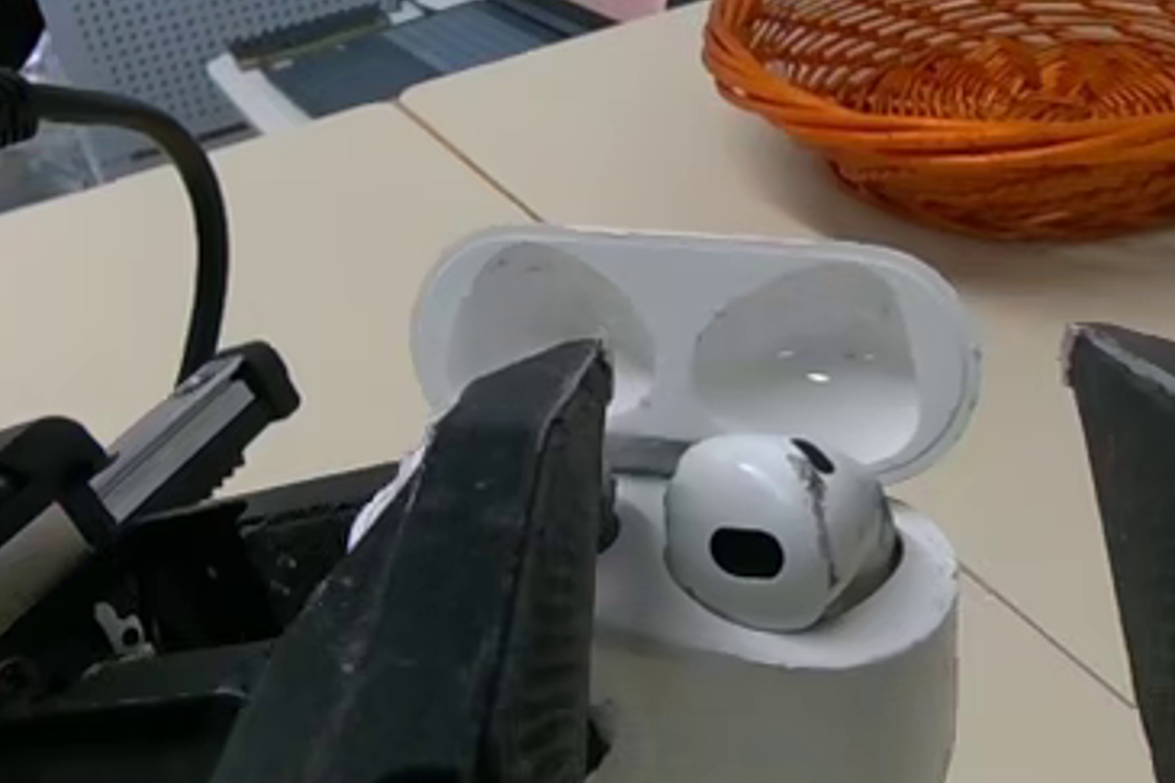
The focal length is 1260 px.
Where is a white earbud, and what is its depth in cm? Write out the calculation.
Pixel: (780, 526)
Endpoints: (667, 533), (893, 533)
Span in pixels = 893 − 667 = 226 px
Physical span ≈ 1.9 cm
Distance = focal length × physical span ÷ span in pixels = 1260 × 1.9 ÷ 226 = 10.6 cm
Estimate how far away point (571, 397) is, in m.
0.096
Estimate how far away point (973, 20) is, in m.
0.610
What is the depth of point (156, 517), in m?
0.148
